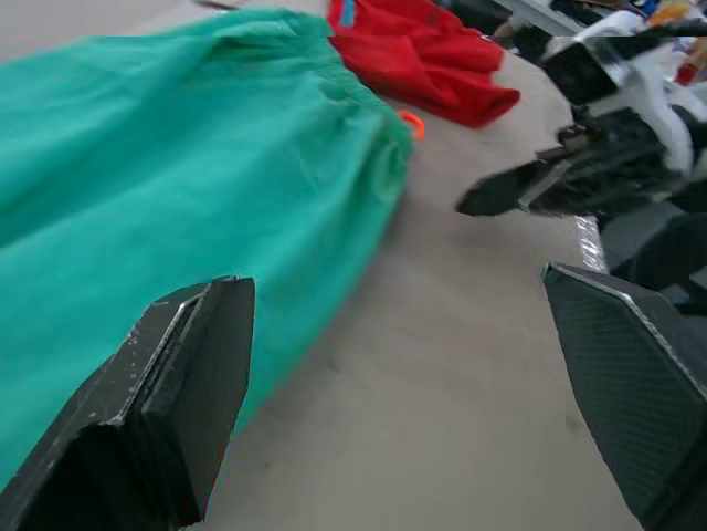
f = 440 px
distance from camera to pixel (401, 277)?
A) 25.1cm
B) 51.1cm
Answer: A
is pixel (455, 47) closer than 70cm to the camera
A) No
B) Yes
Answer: B
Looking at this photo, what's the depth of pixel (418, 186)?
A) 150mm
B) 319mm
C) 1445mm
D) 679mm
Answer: B
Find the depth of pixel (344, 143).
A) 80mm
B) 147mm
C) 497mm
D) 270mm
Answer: D
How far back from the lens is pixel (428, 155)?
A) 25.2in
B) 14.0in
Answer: B
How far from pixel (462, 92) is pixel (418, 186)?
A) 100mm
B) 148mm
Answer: B
